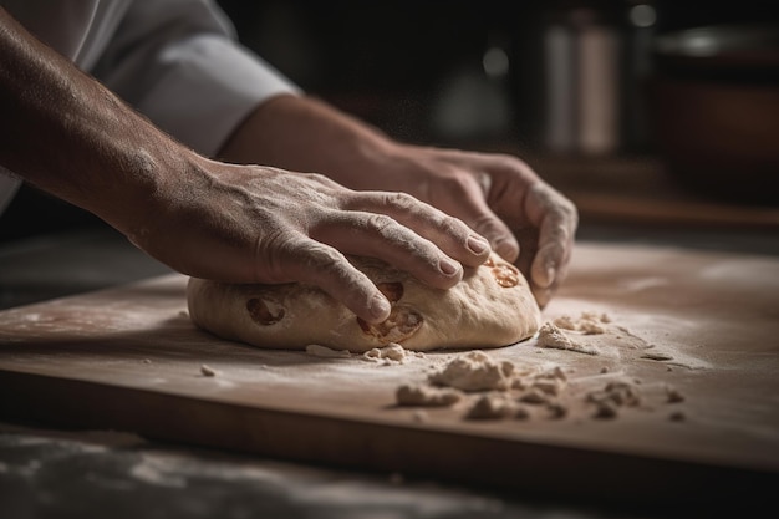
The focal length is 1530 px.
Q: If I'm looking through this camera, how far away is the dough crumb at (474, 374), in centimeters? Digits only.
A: 76.0
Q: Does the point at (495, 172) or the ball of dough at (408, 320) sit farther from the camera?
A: point at (495, 172)
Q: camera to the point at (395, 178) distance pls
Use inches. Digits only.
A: 40.6
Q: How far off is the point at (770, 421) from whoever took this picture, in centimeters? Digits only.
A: 73.1
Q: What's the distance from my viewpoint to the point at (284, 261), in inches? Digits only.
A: 32.5
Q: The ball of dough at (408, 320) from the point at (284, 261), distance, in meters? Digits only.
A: 0.081
